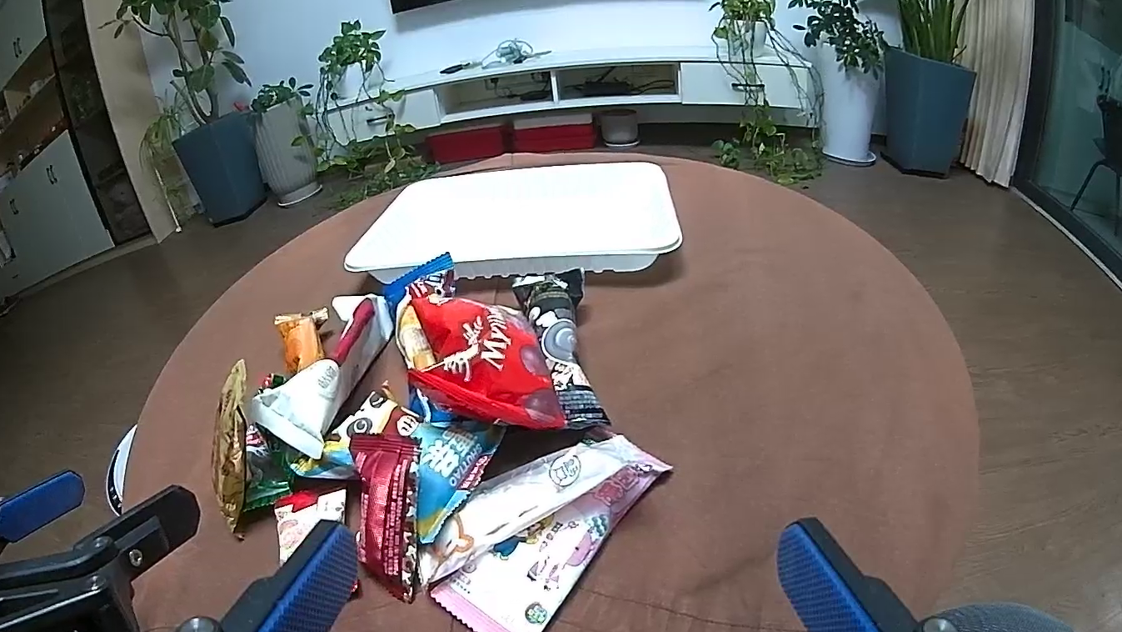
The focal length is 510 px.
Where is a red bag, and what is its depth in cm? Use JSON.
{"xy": [492, 372], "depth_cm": 23.9}
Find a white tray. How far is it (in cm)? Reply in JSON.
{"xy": [595, 218], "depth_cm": 47.5}
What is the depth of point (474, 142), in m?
2.084
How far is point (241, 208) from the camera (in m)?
2.119
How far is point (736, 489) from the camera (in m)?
0.238
